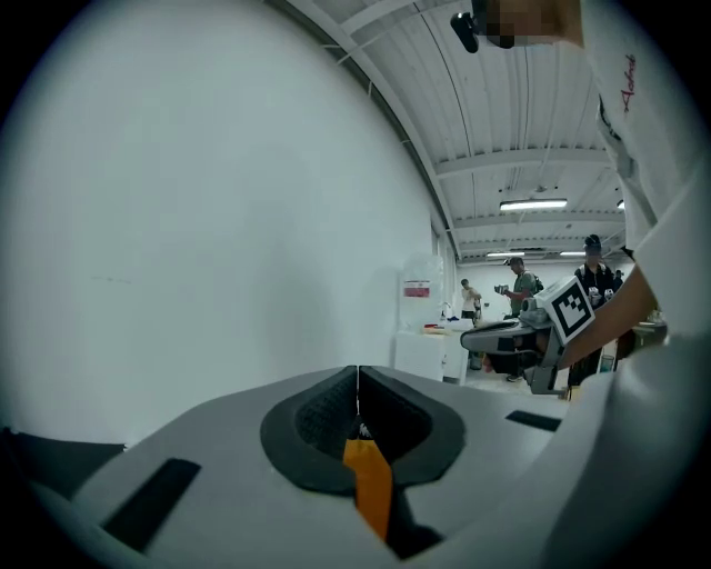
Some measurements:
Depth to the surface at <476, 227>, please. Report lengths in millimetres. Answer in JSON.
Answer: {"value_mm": 3323}
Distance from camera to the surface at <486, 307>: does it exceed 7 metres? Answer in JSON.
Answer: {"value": false}
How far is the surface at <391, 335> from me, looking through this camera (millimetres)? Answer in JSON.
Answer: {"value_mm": 1072}
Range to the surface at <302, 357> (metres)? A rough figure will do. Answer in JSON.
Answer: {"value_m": 0.52}
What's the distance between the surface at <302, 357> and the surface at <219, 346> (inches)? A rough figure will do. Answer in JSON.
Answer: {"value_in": 11}
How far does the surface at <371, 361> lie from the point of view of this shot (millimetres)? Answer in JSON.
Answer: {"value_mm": 863}
